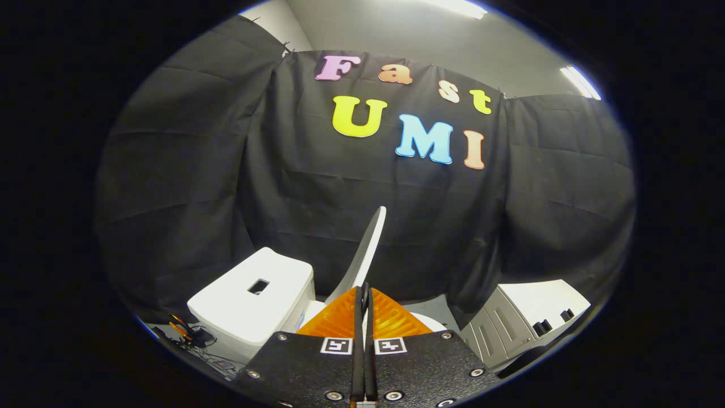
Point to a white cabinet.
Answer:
(532, 317)

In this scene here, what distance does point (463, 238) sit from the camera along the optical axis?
113.0 cm

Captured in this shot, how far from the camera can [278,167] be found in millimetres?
985

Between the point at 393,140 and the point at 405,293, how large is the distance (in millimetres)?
1161

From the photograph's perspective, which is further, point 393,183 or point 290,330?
point 393,183

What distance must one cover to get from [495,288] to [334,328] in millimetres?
689

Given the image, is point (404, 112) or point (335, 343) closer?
point (335, 343)

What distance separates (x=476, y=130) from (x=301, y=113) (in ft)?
3.875

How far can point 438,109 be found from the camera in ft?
3.293

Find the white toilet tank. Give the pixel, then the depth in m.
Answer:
(252, 294), 0.286 m

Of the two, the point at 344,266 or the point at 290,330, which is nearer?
the point at 290,330

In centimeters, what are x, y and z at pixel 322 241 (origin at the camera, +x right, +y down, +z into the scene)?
(-26.6, 19.7, 105.3)

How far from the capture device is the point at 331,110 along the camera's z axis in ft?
3.218

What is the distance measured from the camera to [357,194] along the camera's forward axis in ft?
3.397

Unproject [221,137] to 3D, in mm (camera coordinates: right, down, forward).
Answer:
(-789, -460, 687)

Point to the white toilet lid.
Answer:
(369, 249)

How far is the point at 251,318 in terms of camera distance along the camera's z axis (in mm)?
227

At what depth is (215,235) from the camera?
74.8 cm

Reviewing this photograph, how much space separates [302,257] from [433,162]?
3.376 ft

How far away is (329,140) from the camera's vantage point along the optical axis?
3.284 ft
